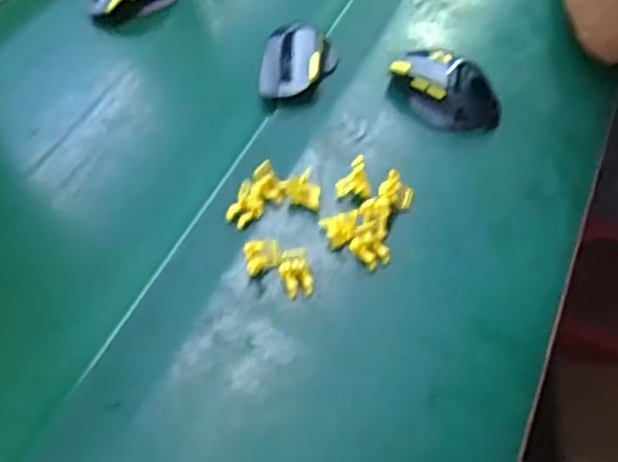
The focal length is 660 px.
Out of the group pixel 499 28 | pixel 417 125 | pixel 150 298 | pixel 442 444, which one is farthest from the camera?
pixel 499 28

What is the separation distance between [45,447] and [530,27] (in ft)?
2.090

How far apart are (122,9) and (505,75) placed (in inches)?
16.88

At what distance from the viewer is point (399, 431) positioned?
45.6 cm

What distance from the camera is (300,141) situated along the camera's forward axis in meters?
0.608

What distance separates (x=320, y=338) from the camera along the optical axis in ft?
1.627

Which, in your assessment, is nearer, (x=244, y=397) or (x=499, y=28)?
(x=244, y=397)

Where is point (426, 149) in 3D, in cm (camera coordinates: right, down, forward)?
(10.7, -7.5, 60.2)

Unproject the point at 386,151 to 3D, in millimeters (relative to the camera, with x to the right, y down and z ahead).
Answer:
(70, -72, 599)

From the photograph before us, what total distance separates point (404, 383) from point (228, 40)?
445 mm

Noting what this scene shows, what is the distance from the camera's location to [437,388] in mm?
470

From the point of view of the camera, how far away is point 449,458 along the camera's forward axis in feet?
1.449

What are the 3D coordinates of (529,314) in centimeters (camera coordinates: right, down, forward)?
(16.5, 6.3, 49.5)

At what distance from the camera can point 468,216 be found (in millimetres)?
554

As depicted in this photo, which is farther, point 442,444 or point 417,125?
point 417,125

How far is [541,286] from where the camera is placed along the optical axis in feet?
1.668

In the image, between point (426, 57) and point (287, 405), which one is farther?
point (426, 57)

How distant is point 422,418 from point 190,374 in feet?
0.552

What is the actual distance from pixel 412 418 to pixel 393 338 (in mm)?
63

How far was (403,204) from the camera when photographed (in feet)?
1.832

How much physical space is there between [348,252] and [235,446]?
0.177 m

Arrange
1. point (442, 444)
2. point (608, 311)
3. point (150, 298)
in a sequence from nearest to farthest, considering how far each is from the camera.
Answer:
point (442, 444) → point (150, 298) → point (608, 311)

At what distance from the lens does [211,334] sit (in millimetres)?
497
